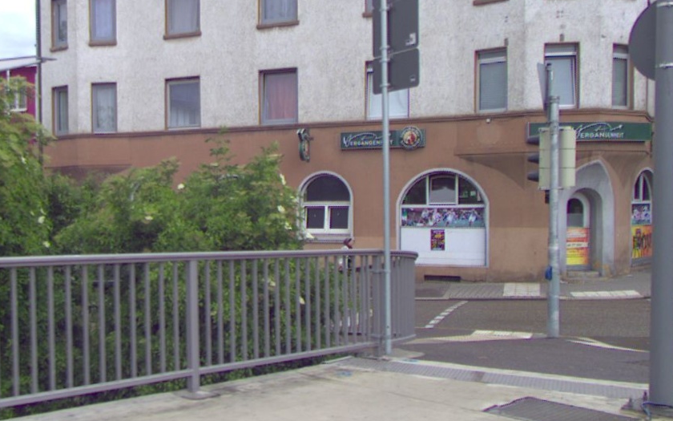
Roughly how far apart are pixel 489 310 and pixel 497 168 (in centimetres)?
821

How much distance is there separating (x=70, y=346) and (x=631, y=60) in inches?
730

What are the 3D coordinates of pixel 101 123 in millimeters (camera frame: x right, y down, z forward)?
(-8131, -2936, 26788)

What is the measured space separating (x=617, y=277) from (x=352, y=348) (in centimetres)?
1417

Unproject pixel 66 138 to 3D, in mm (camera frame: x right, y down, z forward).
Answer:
(-9514, -2504, 27103)

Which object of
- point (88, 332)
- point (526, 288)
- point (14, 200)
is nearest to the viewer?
point (14, 200)

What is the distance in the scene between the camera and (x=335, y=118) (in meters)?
25.1

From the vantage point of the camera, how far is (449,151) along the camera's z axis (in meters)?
24.4

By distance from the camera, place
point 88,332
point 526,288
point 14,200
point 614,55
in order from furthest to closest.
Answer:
1. point 614,55
2. point 526,288
3. point 88,332
4. point 14,200

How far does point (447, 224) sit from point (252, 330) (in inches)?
614

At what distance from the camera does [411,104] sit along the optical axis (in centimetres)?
2461

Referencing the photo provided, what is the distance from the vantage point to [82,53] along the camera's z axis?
26740 millimetres

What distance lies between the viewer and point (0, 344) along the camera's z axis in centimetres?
1079

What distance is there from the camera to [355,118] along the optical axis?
986 inches

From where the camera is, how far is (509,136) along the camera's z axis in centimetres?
2507

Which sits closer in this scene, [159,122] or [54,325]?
[54,325]

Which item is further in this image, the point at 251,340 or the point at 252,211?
the point at 252,211

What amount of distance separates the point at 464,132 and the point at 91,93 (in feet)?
40.8

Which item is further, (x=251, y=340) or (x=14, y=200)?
(x=14, y=200)

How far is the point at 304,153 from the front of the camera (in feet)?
83.5

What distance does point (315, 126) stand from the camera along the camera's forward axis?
25.3m

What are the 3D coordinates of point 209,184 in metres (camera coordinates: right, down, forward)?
(-1.84, -0.37, 11.44)

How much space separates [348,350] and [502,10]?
16.6m
